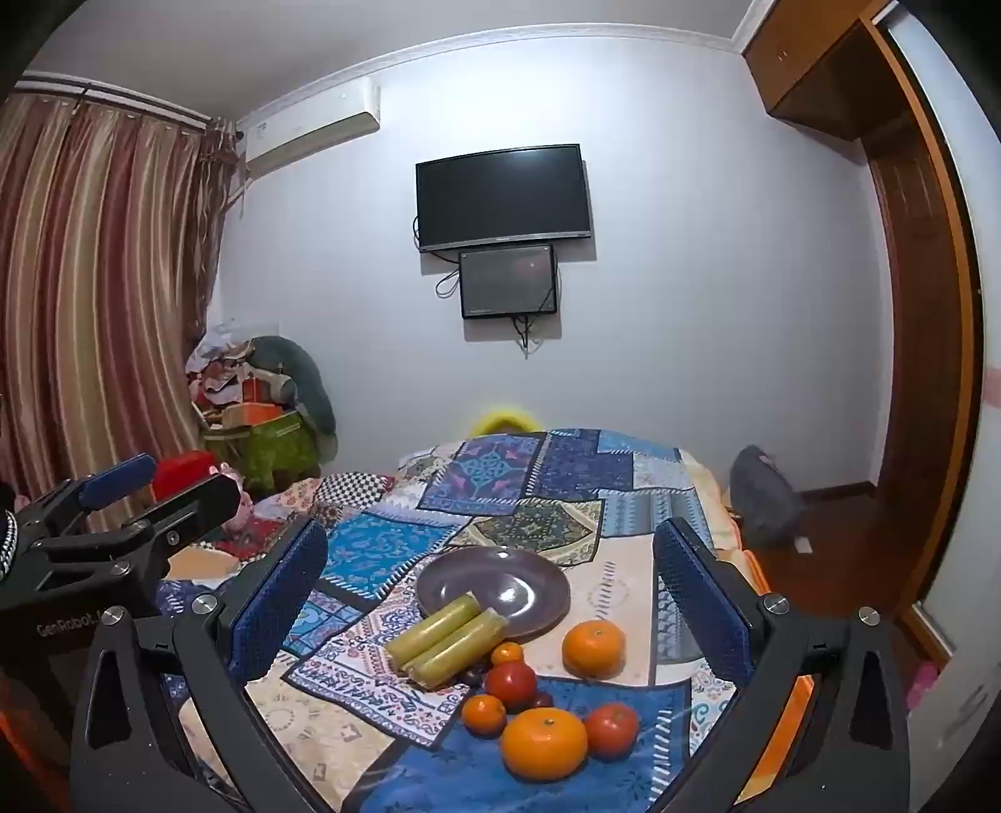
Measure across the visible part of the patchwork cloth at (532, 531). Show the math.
True span ≈ 23.5 cm
Endpoints: (463, 528), (598, 534)
Span in the image = √((598 − 463)² + (534 − 528)²) = 135 px
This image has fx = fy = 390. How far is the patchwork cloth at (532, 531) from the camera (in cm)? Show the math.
Depth = focal length × true span ÷ span in the image = 390 × 23.5 ÷ 135 = 67.9 cm
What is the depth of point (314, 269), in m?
1.73
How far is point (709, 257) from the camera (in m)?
1.38
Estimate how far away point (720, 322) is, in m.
1.44
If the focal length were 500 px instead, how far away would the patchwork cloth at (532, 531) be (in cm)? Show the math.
Depth = focal length × true span ÷ span in the image = 500 × 23.5 ÷ 135 = 87.0 cm
